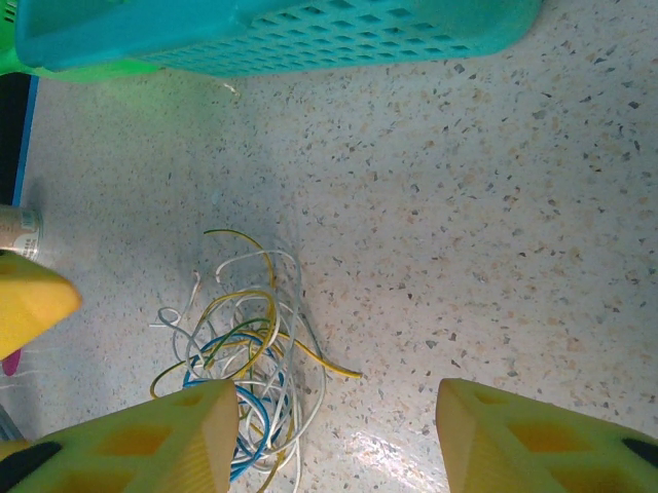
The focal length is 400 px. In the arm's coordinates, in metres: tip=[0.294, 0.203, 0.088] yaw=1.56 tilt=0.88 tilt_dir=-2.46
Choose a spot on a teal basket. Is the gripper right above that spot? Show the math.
Teal basket: pixel (261, 38)
Where the gripper would land: (461, 368)
Offset right in the picture ≈ -0.044 m
Offset up in the picture ≈ 0.125 m
Picture right, in the arm's axes = (cos(yaw), sin(yaw)) = (cos(1.56), sin(1.56)) = (0.011, 1.000)
Picture up, in the arm's axes = (-sin(yaw), cos(yaw)) = (-1.000, 0.011)
Move = offset right * picture right + offset up * picture up = -0.044 * (0.011, 1.000) + 0.125 * (-1.000, 0.011) = (-0.125, -0.043) m
Goal = tip + move = (0.294, 0.203) + (-0.125, -0.043) = (0.169, 0.160) m
Distance to move = sqrt((-0.125)^2 + (-0.043)^2) = 0.132 m
Lined up (within 0.02 m)? 0.132 >= 0.02, so no
